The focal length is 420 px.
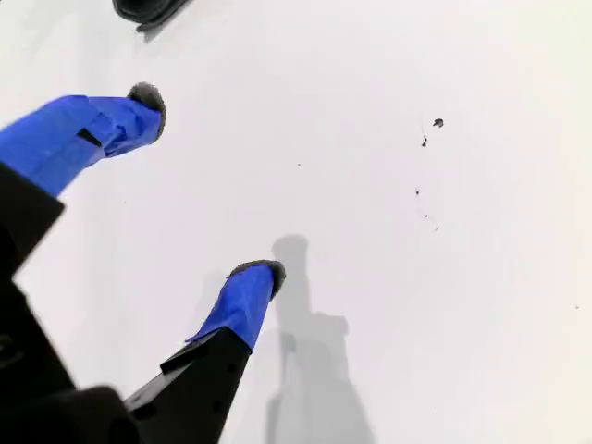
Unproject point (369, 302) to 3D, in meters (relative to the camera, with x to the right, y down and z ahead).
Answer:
(0.028, 0.032, 0.168)

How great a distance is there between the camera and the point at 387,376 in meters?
0.16

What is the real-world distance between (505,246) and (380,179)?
2.17 inches

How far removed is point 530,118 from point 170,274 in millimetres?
184

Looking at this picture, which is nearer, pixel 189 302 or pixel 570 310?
pixel 570 310

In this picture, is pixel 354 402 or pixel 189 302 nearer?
pixel 354 402

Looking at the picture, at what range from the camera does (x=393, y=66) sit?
0.18 m

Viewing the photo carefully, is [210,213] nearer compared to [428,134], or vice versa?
[428,134]

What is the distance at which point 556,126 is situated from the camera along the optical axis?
140 millimetres

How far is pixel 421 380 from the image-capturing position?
0.15m

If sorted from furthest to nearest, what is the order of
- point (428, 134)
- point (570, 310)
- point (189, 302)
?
point (189, 302) > point (428, 134) > point (570, 310)

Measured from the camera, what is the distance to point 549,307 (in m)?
0.13

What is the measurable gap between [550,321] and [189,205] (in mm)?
177

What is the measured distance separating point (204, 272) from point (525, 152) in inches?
6.08

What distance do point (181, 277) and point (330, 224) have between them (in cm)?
9.1

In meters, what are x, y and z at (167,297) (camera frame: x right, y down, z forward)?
(-0.071, 0.041, 0.227)

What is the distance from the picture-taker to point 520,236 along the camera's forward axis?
0.14 metres

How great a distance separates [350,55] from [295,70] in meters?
0.03

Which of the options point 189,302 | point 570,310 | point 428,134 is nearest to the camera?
point 570,310

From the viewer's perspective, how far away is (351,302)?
172 millimetres

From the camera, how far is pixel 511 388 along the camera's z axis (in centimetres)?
13.4

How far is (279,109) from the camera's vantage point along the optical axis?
0.21m

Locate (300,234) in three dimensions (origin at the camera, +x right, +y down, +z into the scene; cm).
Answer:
(0.0, 0.6, 19.3)
